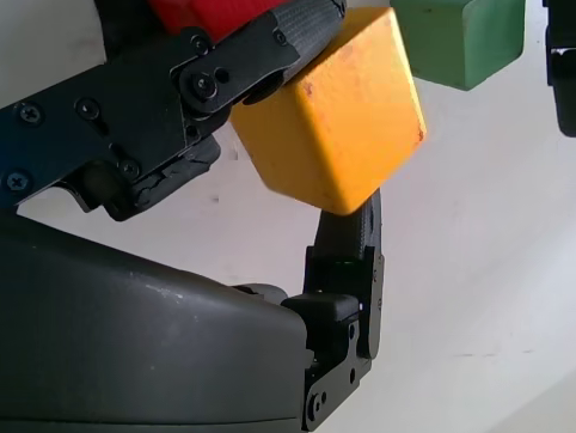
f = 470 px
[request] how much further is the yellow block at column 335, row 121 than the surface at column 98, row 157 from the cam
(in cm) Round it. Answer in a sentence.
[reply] Relative to the surface at column 98, row 157, the yellow block at column 335, row 121 is further back by 5 cm.
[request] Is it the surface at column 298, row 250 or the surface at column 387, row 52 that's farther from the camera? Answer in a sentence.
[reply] Between the surface at column 298, row 250 and the surface at column 387, row 52, the more distant from the lens is the surface at column 298, row 250.
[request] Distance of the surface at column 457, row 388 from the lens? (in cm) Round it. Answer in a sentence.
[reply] The surface at column 457, row 388 is at a depth of 47 cm.
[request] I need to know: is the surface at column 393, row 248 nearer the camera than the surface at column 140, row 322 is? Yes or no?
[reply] no
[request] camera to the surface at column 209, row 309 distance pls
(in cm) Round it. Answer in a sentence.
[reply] The distance between the lens and the surface at column 209, row 309 is 7 cm.
